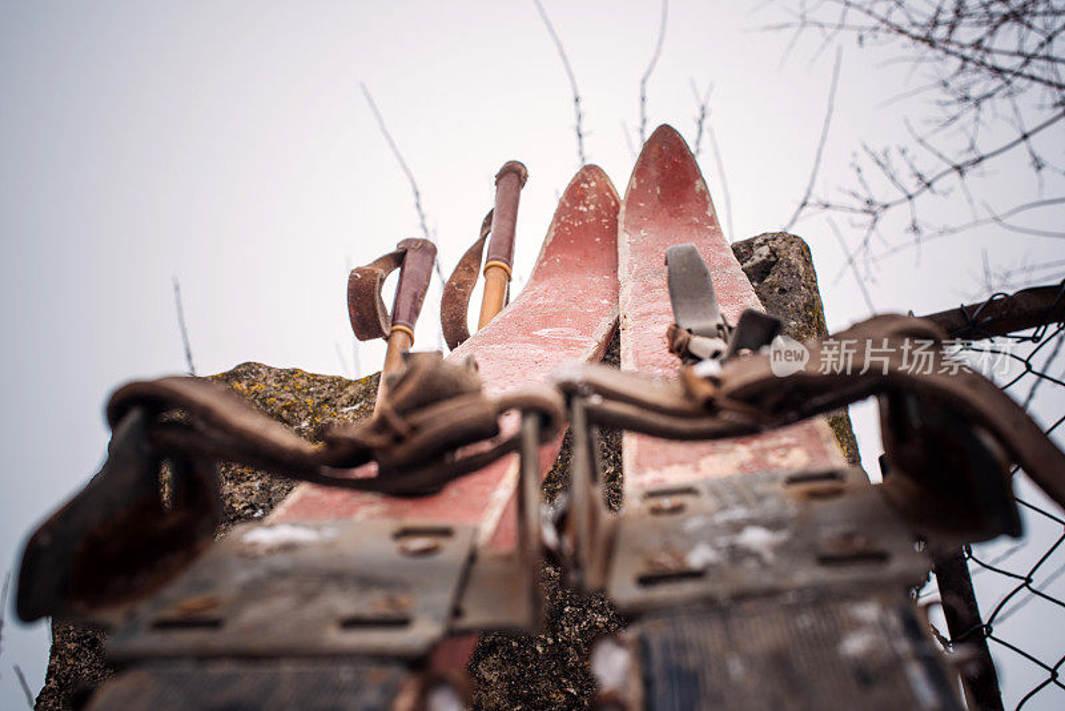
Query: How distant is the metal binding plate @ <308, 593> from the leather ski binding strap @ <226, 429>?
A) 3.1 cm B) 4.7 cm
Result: B
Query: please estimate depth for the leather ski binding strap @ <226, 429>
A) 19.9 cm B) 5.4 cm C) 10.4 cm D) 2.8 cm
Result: A
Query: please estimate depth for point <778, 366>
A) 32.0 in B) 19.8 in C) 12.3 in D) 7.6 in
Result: D
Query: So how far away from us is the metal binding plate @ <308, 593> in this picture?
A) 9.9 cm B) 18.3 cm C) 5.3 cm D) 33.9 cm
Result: B
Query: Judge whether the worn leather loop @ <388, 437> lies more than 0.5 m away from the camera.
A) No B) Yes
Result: A
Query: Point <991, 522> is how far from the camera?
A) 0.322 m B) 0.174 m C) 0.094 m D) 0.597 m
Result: B
